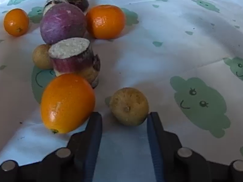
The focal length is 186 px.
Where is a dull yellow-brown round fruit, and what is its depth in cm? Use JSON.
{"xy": [129, 106], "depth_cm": 11.5}
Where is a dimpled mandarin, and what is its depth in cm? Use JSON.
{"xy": [105, 21], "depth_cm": 19.6}
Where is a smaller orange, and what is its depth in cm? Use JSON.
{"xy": [16, 21], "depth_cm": 20.0}
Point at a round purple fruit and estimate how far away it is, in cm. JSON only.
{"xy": [63, 23], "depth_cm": 16.1}
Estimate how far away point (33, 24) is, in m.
0.24
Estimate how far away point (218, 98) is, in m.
0.15
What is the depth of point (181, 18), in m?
0.28
